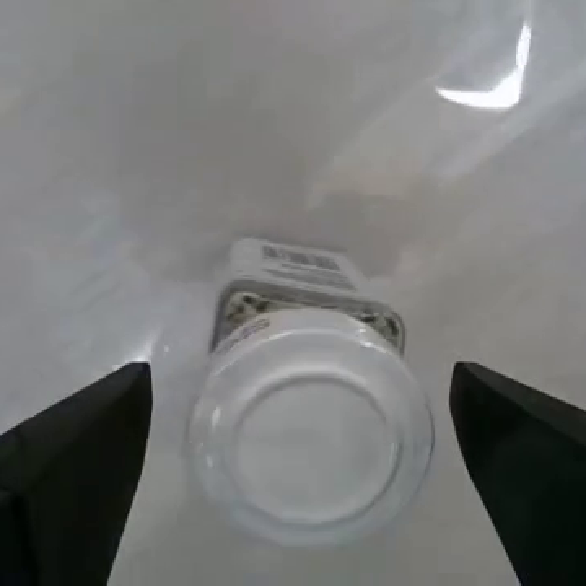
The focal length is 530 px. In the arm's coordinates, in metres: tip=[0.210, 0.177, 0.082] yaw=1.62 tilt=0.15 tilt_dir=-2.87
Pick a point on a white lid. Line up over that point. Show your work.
White lid: pixel (311, 424)
Spot straight below the gripper: (307, 389)
Gap right in the picture ~ 0.000 m
Gap up in the picture ~ 0.000 m
Picture right, in the arm's axes = (cos(yaw), sin(yaw)) = (cos(1.62), sin(1.62)) = (-0.049, 0.999)
Picture up, in the arm's axes = (-sin(yaw), cos(yaw)) = (-0.999, -0.049)
Move = gap right * picture right + gap up * picture up = 0.000 * (-0.049, 0.999) + 0.000 * (-0.999, -0.049) = (0.000, 0.000) m
Goal = tip + move = (0.210, 0.177) + (0.000, 0.000) = (0.210, 0.177) m
Length of the move = sqrt(0.000**2 + 0.000**2) = 0.000 m
Lined up before moving (within 0.02 m)? 0.000 < 0.02, so yes
